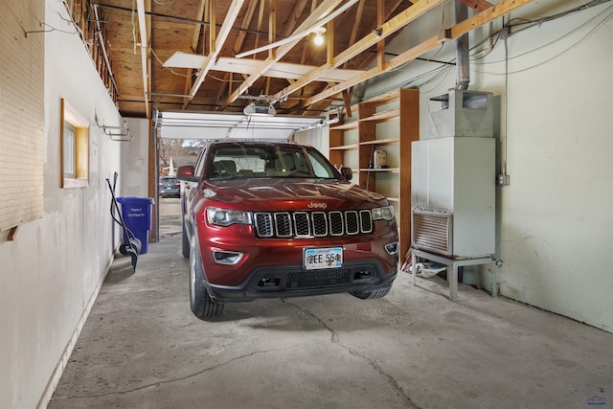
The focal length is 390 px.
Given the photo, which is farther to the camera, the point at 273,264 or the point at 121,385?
the point at 273,264

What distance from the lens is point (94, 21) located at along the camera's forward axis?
153 inches

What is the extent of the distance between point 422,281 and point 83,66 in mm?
3988

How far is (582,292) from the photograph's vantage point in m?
3.21

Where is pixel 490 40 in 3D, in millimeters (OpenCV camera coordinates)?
(1938, -1721, 4082)

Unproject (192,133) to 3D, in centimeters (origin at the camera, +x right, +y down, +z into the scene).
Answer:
(-244, -151, 827)

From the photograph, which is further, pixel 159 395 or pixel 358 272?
pixel 358 272

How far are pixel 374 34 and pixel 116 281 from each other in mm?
3806

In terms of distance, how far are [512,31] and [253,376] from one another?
389cm

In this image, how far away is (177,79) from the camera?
6.99 meters

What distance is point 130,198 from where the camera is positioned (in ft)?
18.9

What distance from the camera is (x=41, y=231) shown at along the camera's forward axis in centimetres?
193

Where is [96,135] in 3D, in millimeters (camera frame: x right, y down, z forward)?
(-2112, -693, 3902)

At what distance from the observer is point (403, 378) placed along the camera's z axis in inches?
88.5

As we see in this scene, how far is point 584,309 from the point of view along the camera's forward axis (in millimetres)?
3197

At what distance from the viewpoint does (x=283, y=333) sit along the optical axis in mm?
2910

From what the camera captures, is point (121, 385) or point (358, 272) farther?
point (358, 272)

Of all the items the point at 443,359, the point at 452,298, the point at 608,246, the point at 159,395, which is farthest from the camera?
the point at 452,298

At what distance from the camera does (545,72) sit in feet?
11.5

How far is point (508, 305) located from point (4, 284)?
3835mm

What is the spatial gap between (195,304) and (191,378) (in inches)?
35.0

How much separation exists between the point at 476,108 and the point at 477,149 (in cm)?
42

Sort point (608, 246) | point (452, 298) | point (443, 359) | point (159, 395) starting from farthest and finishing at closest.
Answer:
point (452, 298)
point (608, 246)
point (443, 359)
point (159, 395)
